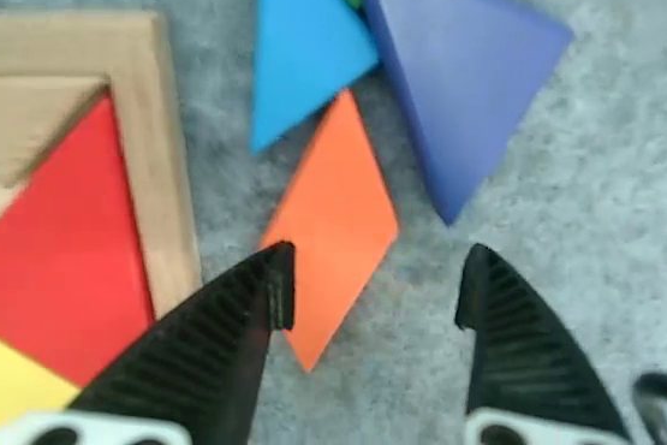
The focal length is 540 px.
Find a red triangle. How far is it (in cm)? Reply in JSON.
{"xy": [52, 282], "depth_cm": 12.2}
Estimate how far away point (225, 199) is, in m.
0.124
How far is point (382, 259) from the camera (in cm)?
13.1
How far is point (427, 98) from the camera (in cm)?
10.1
